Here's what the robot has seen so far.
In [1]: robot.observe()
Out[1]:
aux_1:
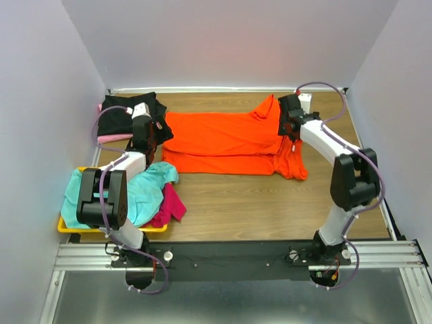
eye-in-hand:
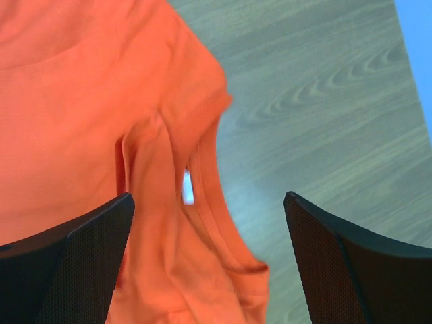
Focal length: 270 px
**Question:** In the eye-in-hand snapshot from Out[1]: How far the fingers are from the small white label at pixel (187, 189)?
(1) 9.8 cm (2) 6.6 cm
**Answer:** 1

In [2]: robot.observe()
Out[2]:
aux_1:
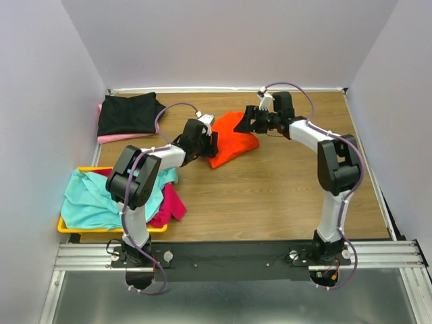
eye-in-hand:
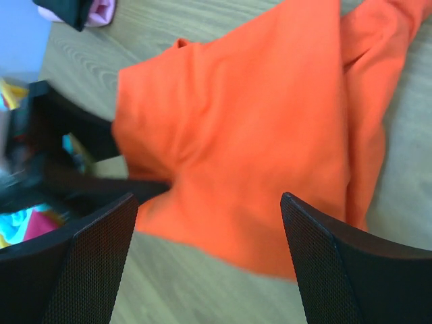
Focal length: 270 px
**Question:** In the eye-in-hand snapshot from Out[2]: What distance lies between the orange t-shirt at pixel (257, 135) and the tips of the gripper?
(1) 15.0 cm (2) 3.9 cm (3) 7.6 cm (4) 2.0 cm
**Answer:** 3

